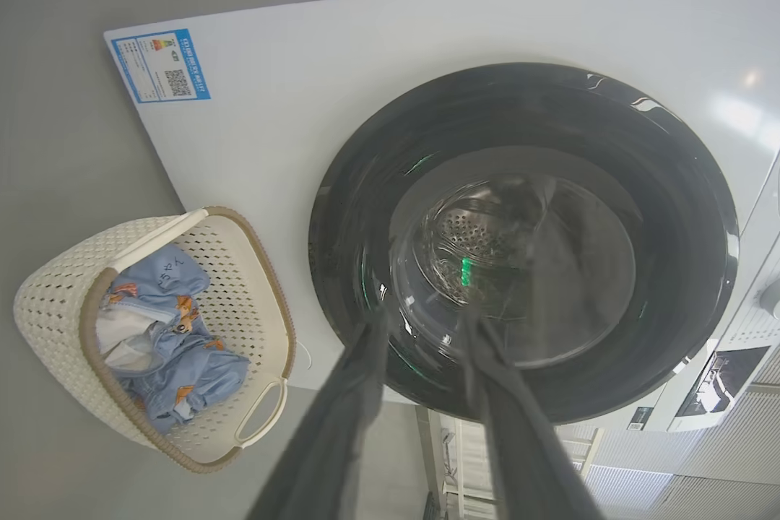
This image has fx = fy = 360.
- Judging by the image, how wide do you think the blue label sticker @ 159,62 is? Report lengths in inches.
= 2.6
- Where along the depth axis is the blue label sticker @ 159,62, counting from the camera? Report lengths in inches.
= 13.7
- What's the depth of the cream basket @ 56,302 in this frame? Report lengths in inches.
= 10.9
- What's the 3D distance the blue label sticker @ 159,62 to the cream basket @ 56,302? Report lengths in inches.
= 9.7
